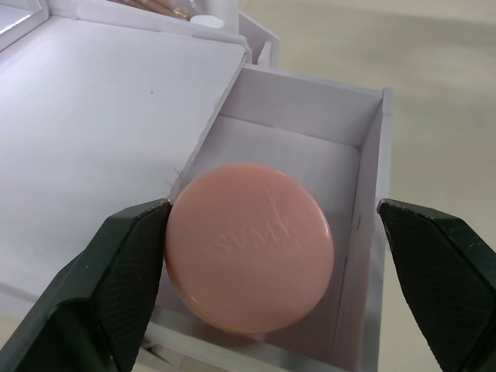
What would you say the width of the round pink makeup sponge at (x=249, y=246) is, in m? 0.048 meters
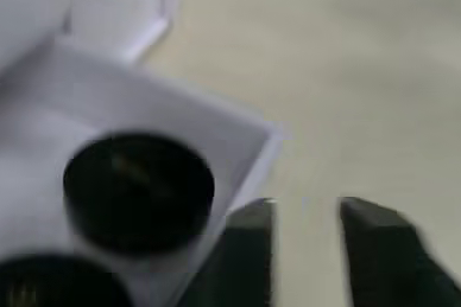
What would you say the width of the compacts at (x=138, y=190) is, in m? 0.048 meters
